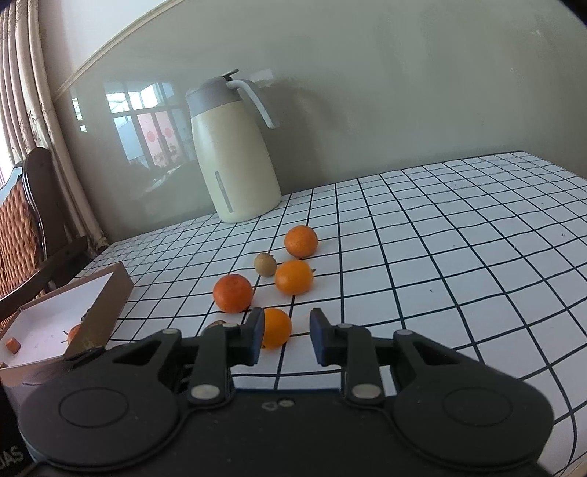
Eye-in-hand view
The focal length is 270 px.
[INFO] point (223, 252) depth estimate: 408 millimetres
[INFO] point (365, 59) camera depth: 446 millimetres
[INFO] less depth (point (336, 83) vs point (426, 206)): Point (426, 206)
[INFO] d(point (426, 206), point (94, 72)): 879 millimetres
